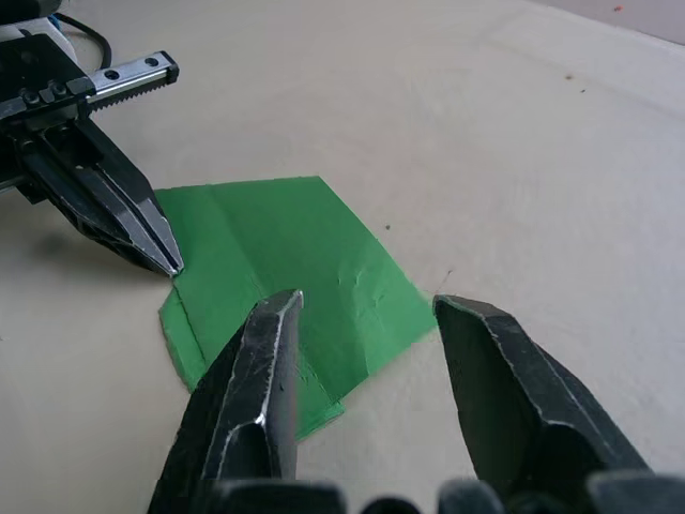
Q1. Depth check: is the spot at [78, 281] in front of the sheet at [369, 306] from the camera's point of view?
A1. no

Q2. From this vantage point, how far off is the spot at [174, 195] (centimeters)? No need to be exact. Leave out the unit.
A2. 21

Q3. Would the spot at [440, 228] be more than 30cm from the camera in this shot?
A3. no

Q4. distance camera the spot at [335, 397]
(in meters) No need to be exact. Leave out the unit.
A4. 0.14

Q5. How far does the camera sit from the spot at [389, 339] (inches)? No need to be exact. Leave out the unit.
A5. 6

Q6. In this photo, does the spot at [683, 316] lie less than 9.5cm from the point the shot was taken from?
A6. no

